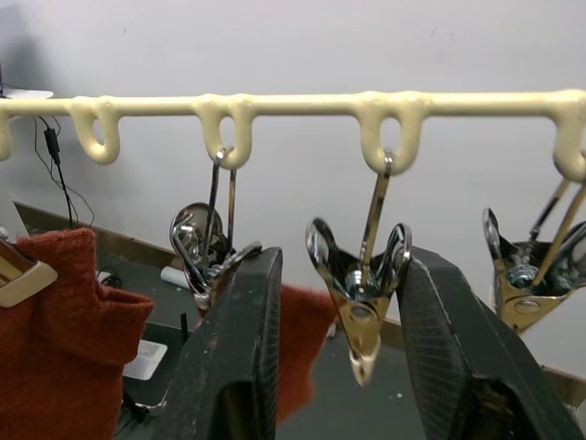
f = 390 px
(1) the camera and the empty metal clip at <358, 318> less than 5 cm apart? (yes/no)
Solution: No.
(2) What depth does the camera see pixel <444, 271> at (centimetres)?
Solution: ~8.0 cm.
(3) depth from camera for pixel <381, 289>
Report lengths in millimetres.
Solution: ~95 mm.
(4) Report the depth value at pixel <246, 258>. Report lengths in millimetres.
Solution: ~95 mm.
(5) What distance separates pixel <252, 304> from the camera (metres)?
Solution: ~0.072 m.
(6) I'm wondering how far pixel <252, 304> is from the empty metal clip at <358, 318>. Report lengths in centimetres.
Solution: ~4.0 cm.
